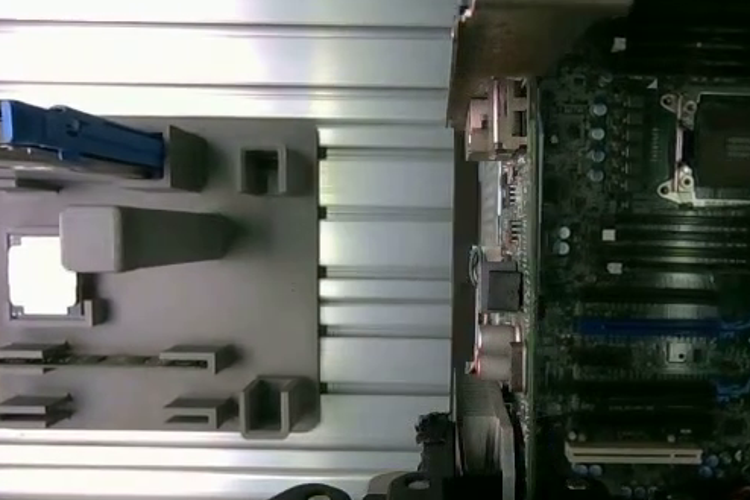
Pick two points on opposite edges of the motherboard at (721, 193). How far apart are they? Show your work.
Actual span: about 29.9 cm
Edges: (721, 9), (721, 477)
Apparent span = 477 - 9 = 468 px
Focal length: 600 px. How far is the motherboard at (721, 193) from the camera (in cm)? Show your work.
Depth = focal length * actual span / apparent span = 600 * 29.9 / 468 = 38.3 cm
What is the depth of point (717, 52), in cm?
37.2
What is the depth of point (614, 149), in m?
0.377
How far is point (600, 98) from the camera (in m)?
0.374
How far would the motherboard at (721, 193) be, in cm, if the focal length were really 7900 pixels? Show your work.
Depth = focal length * actual span / apparent span = 7900 * 29.9 / 468 = 504.7 cm
